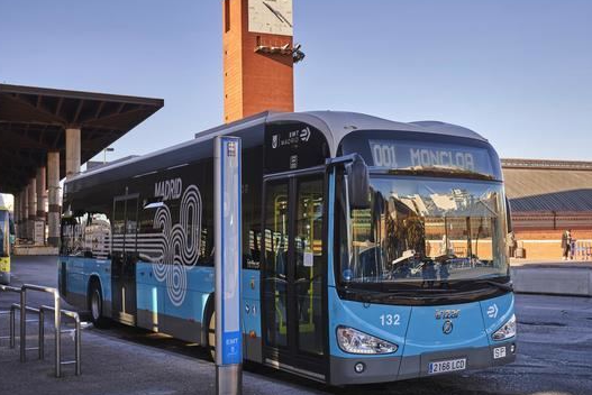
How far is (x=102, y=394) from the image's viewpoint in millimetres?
7173

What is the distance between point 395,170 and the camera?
7422mm

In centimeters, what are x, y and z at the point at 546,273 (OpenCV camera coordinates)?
(732, 222, 2129)

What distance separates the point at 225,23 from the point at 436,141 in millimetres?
62463

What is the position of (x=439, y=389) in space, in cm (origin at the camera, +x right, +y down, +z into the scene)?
(166, 222, 835)

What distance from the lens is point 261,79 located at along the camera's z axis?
64699mm

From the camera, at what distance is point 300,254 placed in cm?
770

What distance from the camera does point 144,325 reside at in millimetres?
11694

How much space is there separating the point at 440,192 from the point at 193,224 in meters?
3.78

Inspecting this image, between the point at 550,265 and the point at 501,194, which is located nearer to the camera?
the point at 501,194

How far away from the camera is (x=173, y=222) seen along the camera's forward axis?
10.6m

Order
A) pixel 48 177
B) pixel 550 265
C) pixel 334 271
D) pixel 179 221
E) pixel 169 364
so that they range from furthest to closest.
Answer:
pixel 48 177 > pixel 550 265 > pixel 179 221 > pixel 169 364 > pixel 334 271

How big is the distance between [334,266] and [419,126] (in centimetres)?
205

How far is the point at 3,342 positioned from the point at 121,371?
137 inches

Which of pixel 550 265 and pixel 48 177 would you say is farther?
pixel 48 177

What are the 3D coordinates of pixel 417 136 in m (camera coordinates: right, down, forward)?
(1.31, -0.66, 7.78)

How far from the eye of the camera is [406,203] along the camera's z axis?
24.2 feet

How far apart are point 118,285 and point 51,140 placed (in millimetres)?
62076

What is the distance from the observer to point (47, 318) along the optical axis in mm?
15091

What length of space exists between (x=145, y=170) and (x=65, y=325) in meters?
4.02

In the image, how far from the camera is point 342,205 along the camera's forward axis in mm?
7181

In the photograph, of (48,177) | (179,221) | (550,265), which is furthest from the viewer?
(48,177)

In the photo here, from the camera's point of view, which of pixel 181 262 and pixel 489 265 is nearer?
pixel 489 265
